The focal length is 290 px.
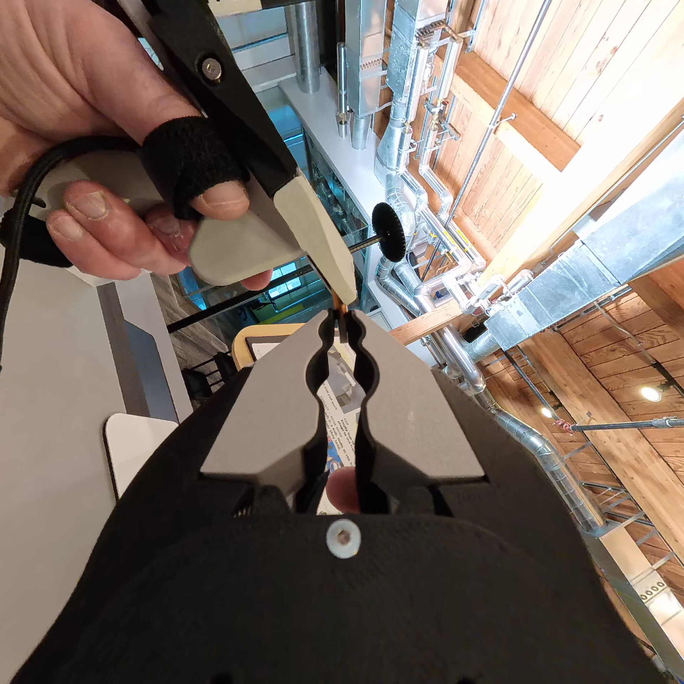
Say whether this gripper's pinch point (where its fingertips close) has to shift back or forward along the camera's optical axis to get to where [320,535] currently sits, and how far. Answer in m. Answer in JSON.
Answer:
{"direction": "back", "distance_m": 0.102}

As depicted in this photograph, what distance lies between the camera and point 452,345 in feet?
10.12

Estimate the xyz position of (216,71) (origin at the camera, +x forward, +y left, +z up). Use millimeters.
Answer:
(89, 39, 84)

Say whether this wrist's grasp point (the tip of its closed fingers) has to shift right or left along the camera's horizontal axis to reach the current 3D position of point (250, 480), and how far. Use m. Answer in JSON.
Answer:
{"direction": "left", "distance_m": 0.020}

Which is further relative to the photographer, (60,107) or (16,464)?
(16,464)

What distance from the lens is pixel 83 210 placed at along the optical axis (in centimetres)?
11.4

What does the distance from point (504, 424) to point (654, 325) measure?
1579mm

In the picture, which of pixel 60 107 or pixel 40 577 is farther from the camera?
pixel 40 577

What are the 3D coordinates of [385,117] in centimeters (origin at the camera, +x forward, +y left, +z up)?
(368.6, -56.0, 288.5)

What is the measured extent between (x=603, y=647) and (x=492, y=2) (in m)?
3.56

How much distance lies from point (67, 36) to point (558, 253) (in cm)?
297.7

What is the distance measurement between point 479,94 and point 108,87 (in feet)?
10.33

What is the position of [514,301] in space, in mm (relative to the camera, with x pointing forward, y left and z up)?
(2148, -1289, 305)

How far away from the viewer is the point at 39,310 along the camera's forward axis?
0.31 meters

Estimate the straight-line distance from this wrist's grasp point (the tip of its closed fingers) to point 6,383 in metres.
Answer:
0.30

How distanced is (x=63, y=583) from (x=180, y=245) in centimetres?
27.4

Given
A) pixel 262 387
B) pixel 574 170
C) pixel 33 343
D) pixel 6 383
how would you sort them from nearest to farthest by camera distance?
1. pixel 262 387
2. pixel 6 383
3. pixel 33 343
4. pixel 574 170

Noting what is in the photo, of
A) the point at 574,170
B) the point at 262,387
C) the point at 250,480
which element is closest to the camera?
the point at 250,480

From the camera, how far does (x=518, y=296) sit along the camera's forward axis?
2.10 metres

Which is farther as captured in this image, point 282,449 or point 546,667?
point 282,449

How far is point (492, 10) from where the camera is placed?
2.21 meters

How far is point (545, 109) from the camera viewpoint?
2180 millimetres

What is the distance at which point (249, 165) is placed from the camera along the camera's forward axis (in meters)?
0.10

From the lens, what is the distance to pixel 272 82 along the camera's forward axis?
420.0 cm

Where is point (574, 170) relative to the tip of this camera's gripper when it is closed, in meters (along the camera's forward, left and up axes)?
(1.508, -1.345, 0.976)

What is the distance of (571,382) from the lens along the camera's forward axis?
275.2cm

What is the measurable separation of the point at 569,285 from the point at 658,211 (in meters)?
0.54
